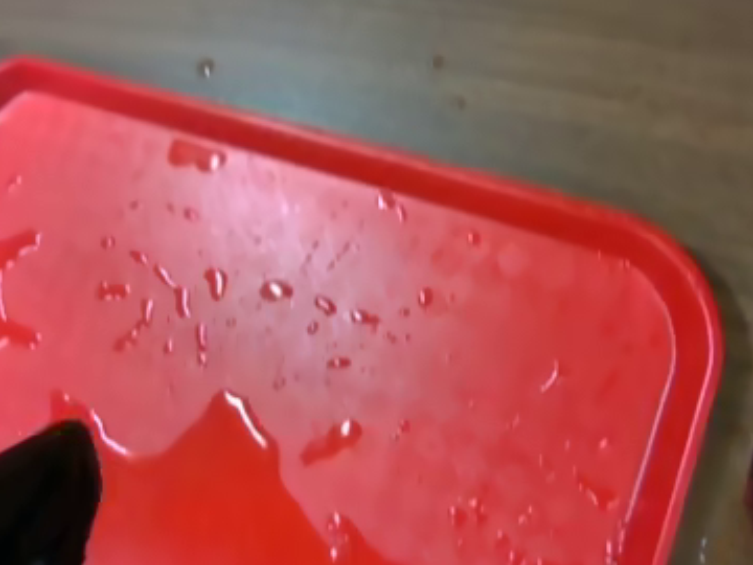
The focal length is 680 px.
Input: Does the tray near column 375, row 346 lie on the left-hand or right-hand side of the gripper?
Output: left
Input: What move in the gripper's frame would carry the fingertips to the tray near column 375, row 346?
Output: left by 0.020 m / down by 0.097 m / forward by 0.158 m
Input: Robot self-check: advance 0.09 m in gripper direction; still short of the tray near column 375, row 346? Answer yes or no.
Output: yes
